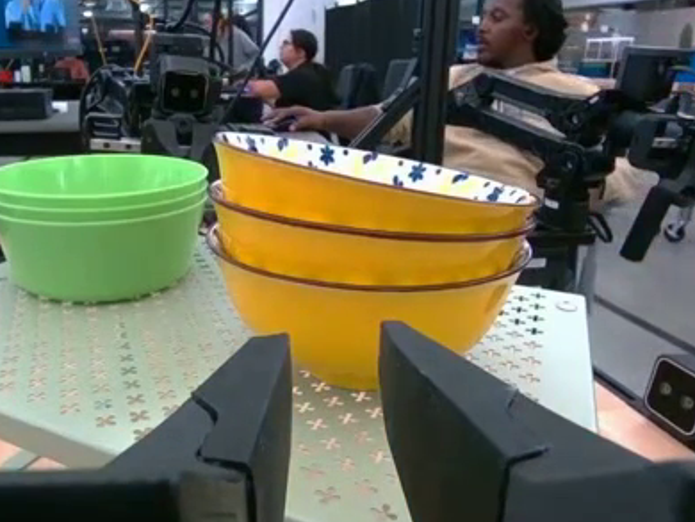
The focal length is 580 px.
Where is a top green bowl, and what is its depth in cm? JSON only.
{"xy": [81, 180], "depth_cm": 36.4}
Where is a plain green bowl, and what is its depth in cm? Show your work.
Pixel: (100, 261)
Edge pixels: (6, 257), (193, 249)
Span in pixels = √((193 − 6)² + (257 − 249)²) = 187 px
Actual span ≈ 9.4 cm
Distance = focal length × actual span ÷ span in pixels = 580 × 9.4 ÷ 187 = 29.2 cm
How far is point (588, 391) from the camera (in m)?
0.213
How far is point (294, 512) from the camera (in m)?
0.152
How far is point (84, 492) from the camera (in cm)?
3.5
